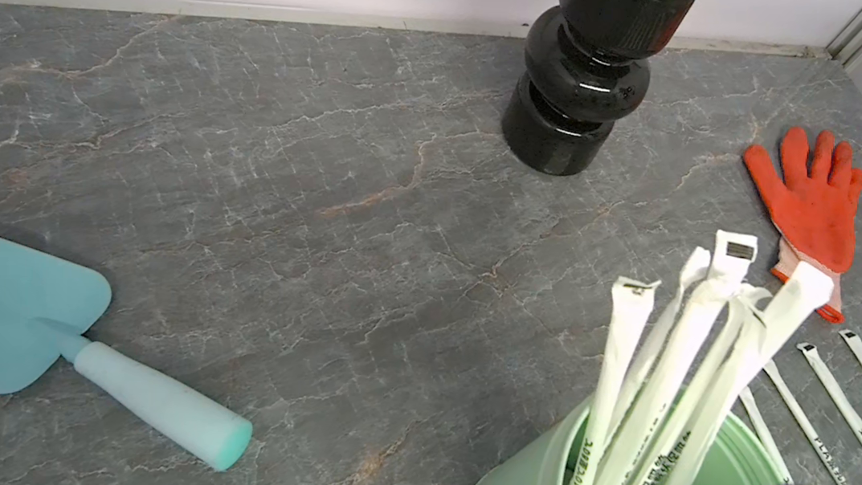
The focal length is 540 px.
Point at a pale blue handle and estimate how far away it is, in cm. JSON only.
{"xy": [164, 402], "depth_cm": 28.2}
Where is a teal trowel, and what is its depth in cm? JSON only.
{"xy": [9, 305], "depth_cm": 30.1}
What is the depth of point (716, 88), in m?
0.625
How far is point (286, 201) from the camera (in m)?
0.394
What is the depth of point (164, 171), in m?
0.380
